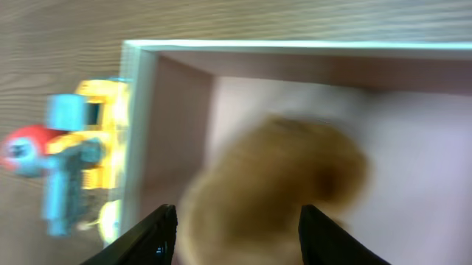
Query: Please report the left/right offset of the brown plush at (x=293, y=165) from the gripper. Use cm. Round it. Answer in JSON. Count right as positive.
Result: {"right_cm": 4}
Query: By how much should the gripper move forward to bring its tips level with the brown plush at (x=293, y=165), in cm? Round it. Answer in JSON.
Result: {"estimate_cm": 8}
